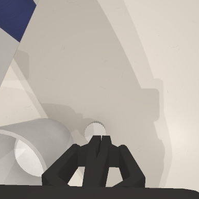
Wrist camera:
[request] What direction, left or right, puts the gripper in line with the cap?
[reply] left
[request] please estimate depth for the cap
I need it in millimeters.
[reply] 174mm
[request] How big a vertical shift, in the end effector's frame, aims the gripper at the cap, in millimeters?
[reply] 2mm up
